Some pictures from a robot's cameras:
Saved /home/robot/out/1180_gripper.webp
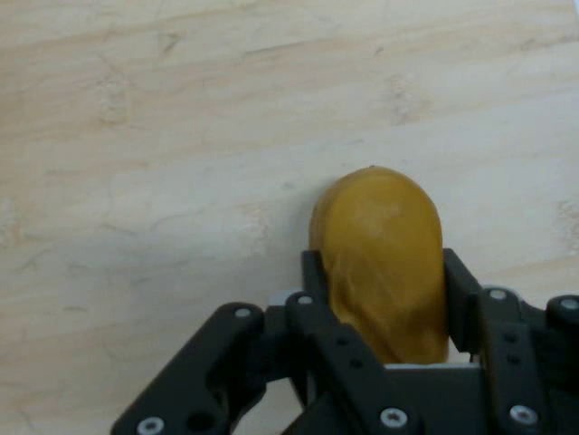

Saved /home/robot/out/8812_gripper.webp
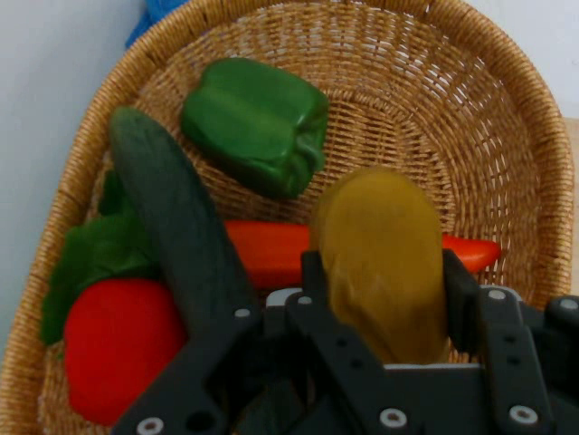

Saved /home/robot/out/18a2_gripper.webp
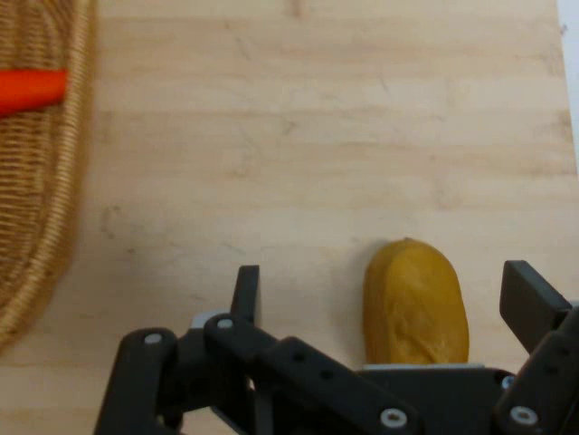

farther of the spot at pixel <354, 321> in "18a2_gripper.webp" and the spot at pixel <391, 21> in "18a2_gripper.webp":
the spot at pixel <391, 21> in "18a2_gripper.webp"
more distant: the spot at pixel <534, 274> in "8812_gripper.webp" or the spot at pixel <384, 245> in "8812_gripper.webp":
the spot at pixel <534, 274> in "8812_gripper.webp"
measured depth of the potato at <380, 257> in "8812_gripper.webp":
0.176 m
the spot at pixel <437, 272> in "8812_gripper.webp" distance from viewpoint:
0.176 m
